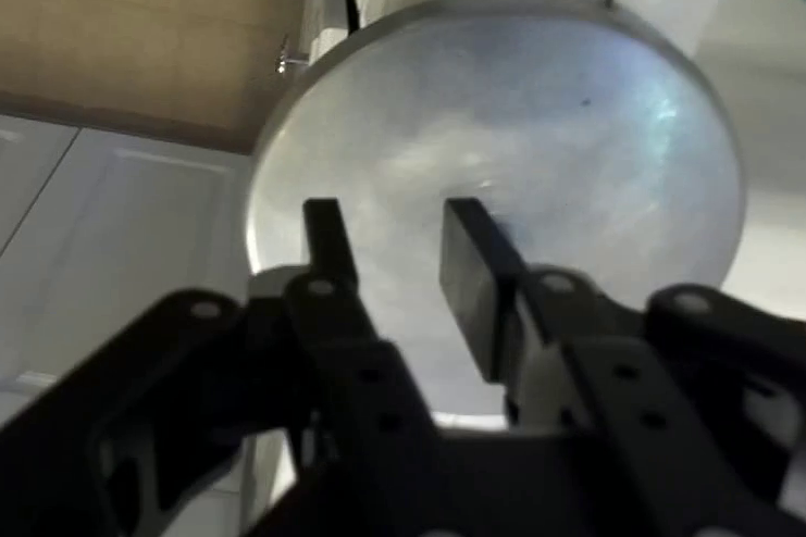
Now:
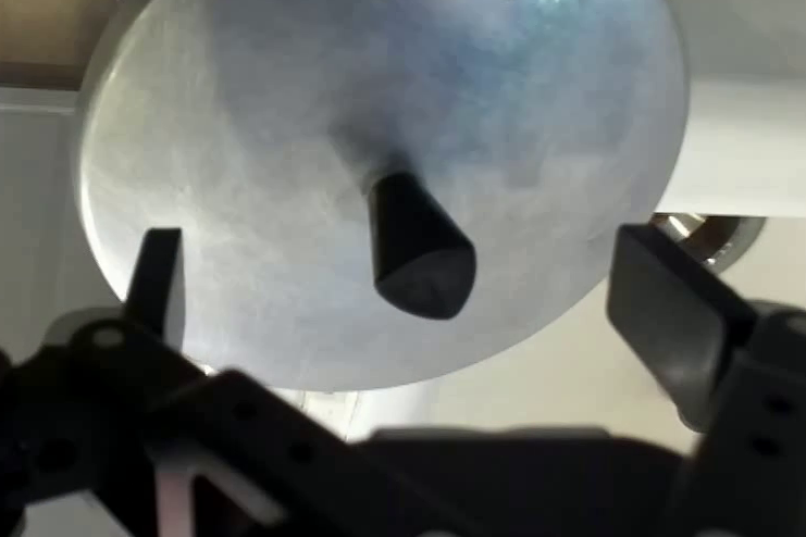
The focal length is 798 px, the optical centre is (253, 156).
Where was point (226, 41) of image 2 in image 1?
[369, 117]
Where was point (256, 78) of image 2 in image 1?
[388, 146]
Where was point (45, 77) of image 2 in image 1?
[205, 137]
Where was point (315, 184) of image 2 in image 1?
[424, 232]
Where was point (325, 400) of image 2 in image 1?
hidden
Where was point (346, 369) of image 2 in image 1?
[438, 392]
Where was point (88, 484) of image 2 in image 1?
on the gripper
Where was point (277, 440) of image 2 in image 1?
on the gripper
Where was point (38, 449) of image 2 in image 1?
on the gripper
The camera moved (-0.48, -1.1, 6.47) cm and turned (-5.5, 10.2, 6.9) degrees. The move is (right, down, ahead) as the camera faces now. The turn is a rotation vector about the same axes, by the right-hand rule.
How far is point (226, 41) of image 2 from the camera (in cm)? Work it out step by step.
In image 1: (369, 117)
Lens distortion: small
Without the rotation = (369, 117) rotated by (5.5, -10.2, -6.9) degrees = (217, 35)
Parallax in x = 217 - 226 = -9 px, too small to triangulate
Depth by eye ≈ 16.5 cm
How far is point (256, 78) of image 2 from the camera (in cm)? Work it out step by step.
In image 1: (388, 146)
Lens distortion: small
Without the rotation = (388, 146) rotated by (5.5, -10.2, -6.9) degrees = (239, 62)
Parallax in x = 239 - 256 = -17 px
Pixels from centre = 239 - 253 = -14 px
Depth = (focal length · move right - pixels from centre · move ahead) / parallax = (798 · (-0.48) - (-14) · 6.47) / (-17) = (-383.04 - (-90.58)) / (-17) = -292.46 / (-17) = 17.2 cm
